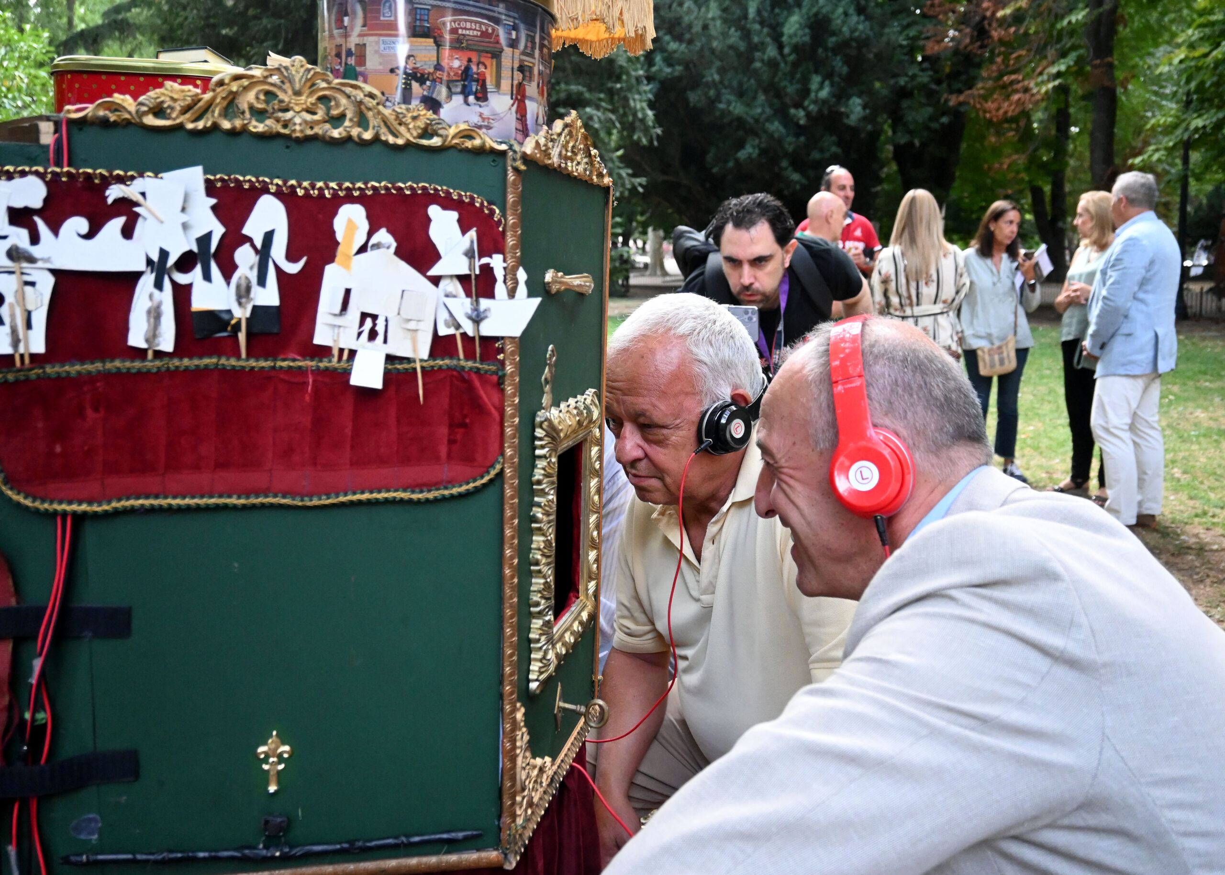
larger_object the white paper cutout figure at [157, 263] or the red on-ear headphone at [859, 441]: the red on-ear headphone
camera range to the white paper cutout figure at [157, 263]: 5 ft
